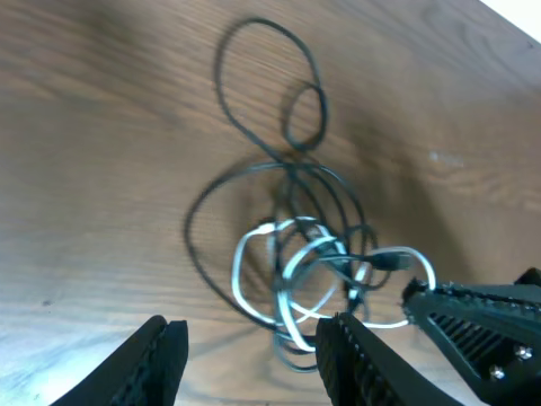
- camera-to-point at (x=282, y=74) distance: 403 mm
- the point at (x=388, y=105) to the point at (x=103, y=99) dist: 359 mm
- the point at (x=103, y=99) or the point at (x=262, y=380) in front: the point at (x=103, y=99)
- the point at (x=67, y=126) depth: 280 mm
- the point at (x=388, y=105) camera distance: 496 mm
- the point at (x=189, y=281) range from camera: 327 mm
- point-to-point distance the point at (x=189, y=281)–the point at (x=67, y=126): 165 mm
